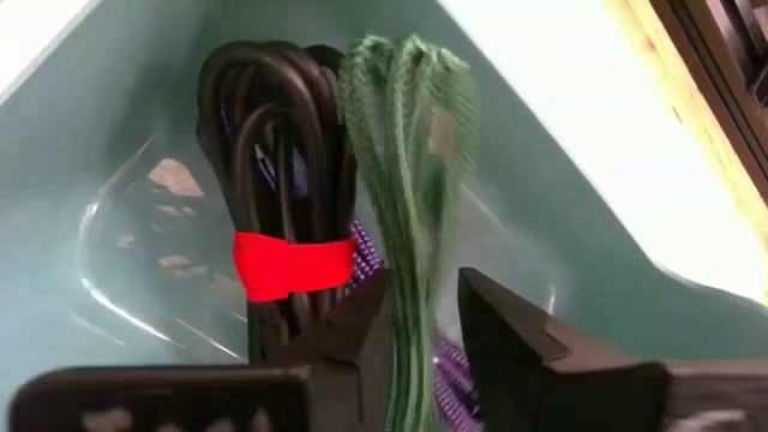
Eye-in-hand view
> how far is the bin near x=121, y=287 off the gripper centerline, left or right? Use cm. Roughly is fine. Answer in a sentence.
Seen from the wrist camera, the bin is offset from the fingertips by 10 centimeters left.
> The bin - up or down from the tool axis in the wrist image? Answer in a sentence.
In my own camera frame, to point at the bin I have to go down.
